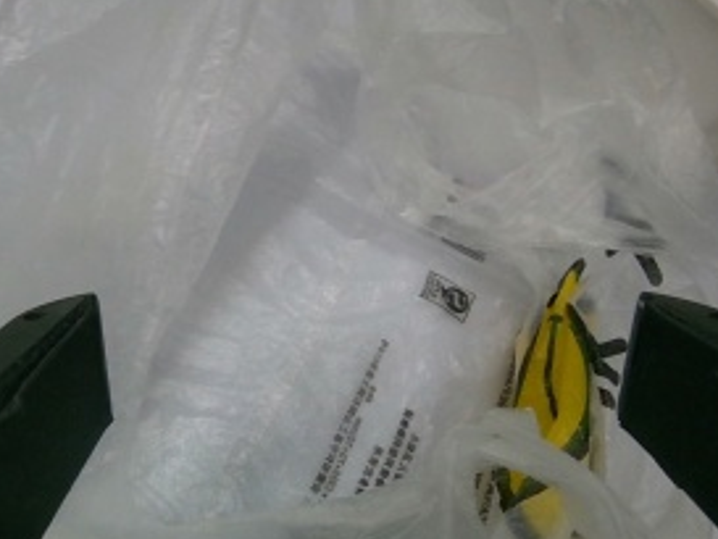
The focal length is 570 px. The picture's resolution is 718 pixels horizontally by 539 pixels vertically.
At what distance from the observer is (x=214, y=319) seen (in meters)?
0.20

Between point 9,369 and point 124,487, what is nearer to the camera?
point 9,369

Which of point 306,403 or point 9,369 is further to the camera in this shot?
point 306,403

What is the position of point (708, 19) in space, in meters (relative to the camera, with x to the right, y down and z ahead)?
(0.137, -0.099, 0.240)

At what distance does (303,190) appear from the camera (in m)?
0.24

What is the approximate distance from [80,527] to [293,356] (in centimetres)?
8.9

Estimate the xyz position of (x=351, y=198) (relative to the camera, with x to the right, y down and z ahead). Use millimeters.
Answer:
(-4, -30, 243)

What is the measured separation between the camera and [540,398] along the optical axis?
193mm

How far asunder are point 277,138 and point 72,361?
181mm

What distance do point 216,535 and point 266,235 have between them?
0.11m

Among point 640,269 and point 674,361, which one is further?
point 640,269

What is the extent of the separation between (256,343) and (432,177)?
106 millimetres

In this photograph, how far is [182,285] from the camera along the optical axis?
0.20 metres

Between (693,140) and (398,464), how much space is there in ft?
0.56

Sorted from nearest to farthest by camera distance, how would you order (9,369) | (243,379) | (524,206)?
(9,369) < (243,379) < (524,206)

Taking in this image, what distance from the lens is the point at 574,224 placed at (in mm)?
229

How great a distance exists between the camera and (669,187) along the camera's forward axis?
0.24 metres

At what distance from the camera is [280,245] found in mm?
225

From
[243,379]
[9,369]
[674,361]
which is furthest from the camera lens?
[243,379]

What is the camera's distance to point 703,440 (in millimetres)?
81

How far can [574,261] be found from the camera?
229 millimetres

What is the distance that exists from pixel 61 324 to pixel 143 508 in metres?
0.12

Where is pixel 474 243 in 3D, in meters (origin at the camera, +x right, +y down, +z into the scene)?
(0.047, -0.011, 0.240)
